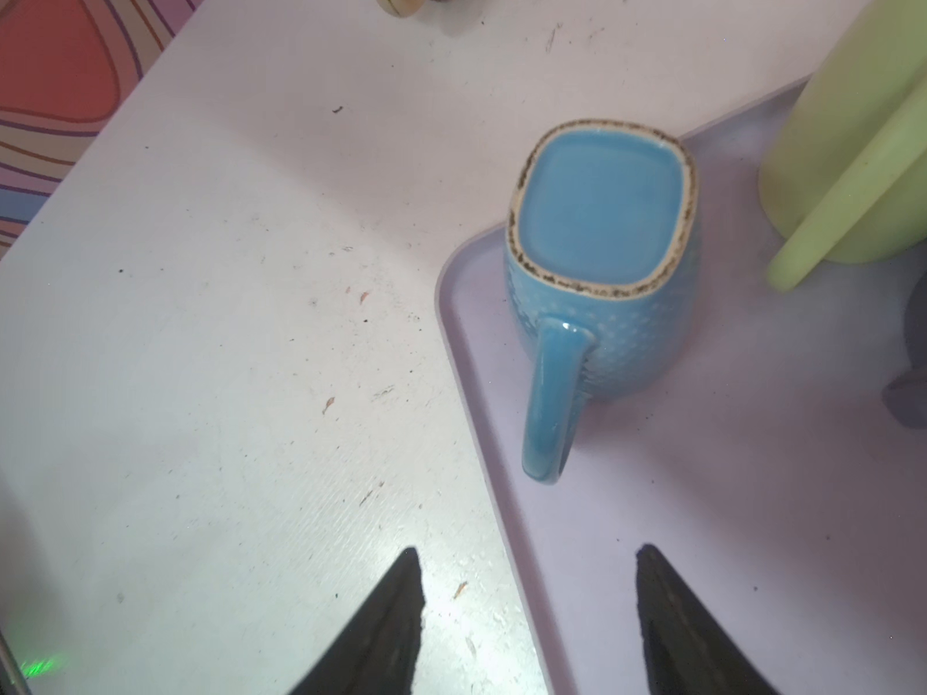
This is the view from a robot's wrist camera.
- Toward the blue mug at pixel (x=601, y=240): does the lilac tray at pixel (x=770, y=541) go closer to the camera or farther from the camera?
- closer
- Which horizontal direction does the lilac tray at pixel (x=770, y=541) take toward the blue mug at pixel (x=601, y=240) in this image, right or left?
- left
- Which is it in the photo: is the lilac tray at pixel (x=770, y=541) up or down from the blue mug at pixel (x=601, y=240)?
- down
